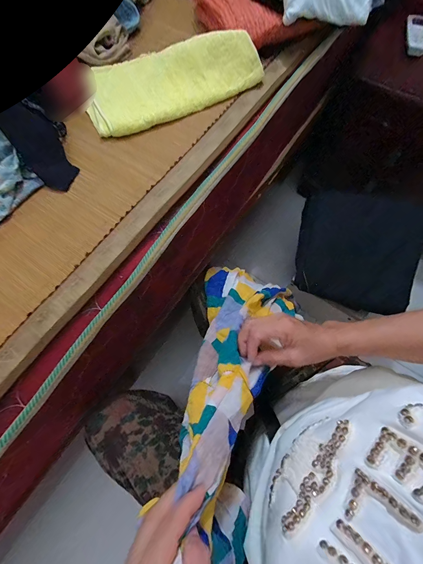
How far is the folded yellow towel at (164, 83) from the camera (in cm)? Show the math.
Edges: (86, 110), (258, 55)
Physical size: about 35.2 cm
Size in the image = sqrt((258 - 86)^2 + (110 - 55)^2) = 181 px
Focal length: about 260 px
Depth = focal length * physical size / size in the image = 260 * 35.2 / 181 = 50.6 cm
